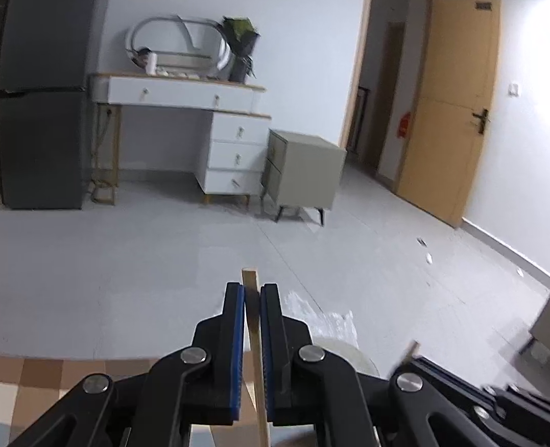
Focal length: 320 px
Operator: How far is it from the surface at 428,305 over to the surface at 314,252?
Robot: Roughly 0.63 m.
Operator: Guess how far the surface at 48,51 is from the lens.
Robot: Roughly 1.03 m.
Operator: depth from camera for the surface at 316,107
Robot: Roughly 2.26 m.
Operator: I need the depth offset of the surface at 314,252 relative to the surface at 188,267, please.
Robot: Roughly 0.33 m.
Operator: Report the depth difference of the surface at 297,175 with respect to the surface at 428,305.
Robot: Roughly 0.43 m.
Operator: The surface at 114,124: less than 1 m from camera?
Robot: No.
